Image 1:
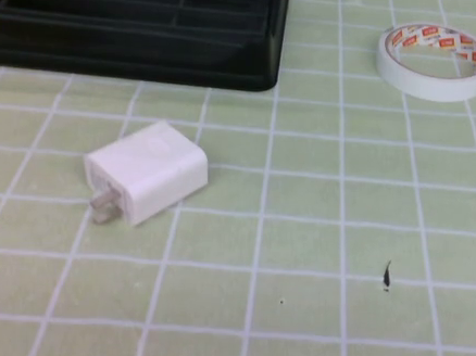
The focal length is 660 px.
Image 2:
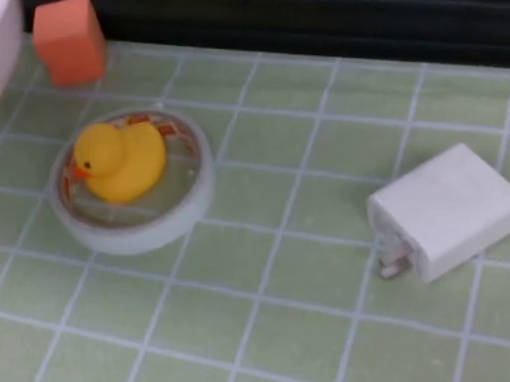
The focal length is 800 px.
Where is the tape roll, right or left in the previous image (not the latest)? right
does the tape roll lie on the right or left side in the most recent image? left
